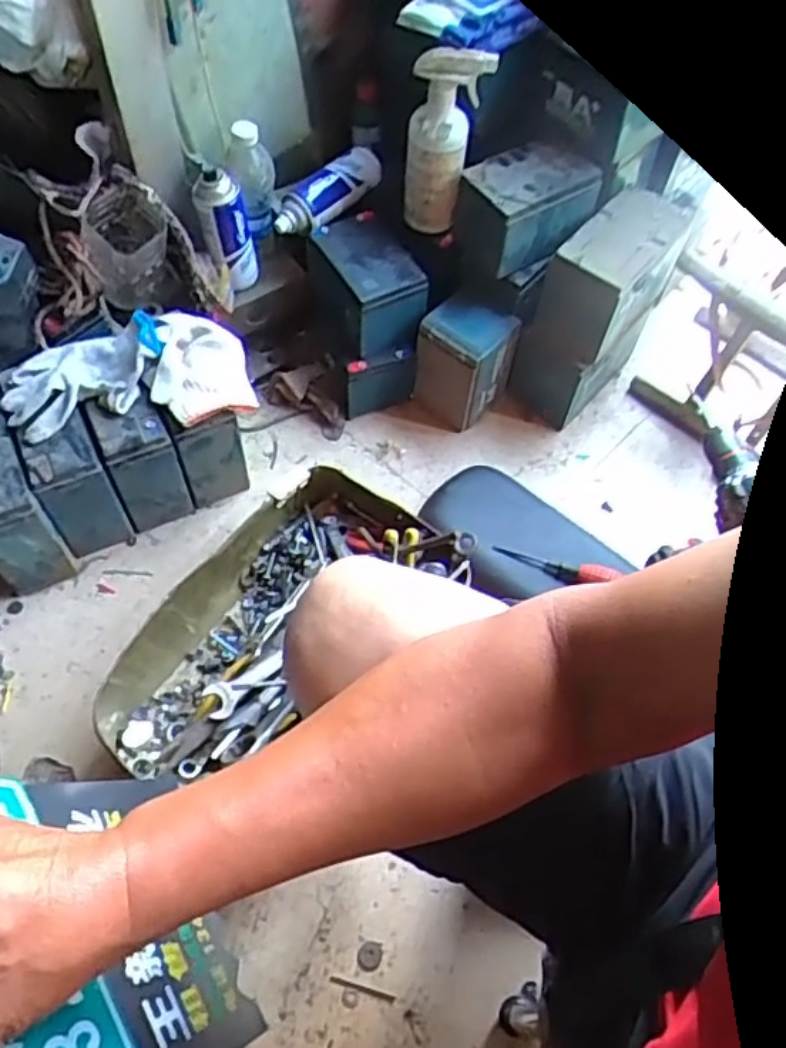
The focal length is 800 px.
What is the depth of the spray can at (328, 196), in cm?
105.8
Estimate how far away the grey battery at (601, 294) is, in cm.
101.2
